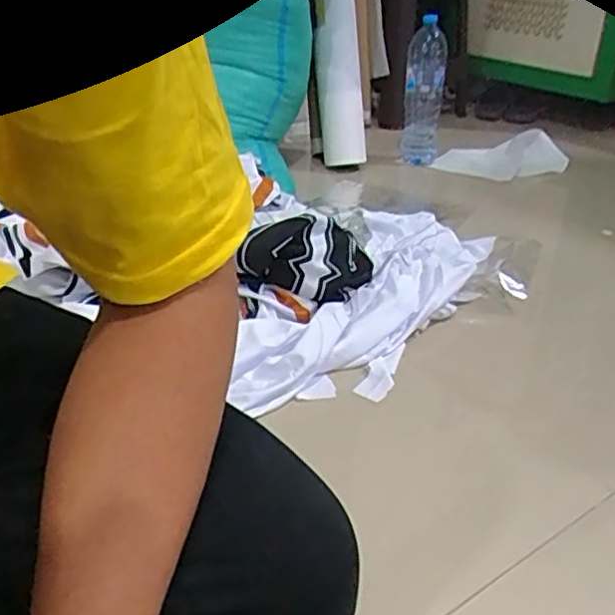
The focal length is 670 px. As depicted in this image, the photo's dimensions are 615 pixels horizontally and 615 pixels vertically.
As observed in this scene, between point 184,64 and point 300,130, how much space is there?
4.159 ft

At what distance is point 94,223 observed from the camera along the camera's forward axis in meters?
0.32

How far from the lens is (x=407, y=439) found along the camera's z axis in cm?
92.9

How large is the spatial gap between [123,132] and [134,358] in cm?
11.5

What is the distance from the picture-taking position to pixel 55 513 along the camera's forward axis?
0.33 meters

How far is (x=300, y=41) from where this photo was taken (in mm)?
1218

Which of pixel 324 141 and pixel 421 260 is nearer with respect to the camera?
pixel 421 260

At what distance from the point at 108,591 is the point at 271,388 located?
1.379ft

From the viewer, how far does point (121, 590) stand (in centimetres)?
31.9

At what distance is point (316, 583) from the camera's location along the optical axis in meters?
0.41

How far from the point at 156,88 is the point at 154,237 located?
7.1 cm

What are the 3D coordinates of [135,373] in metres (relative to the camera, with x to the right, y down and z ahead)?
(-0.088, 0.033, 0.340)

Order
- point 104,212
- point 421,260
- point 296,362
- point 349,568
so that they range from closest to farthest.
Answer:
point 104,212, point 349,568, point 296,362, point 421,260

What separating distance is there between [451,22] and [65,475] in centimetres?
152.8

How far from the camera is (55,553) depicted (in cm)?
32.2

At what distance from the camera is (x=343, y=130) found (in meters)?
1.36

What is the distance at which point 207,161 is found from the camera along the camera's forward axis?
1.092 ft

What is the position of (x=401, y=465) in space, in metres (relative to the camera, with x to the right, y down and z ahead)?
(0.128, 0.216, 0.913)

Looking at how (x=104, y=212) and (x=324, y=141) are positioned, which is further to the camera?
(x=324, y=141)

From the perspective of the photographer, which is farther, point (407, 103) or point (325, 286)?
point (407, 103)

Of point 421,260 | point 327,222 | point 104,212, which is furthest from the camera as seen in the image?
point 421,260

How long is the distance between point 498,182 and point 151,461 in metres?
1.12

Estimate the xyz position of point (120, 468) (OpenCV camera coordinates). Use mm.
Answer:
(-93, 80, 331)
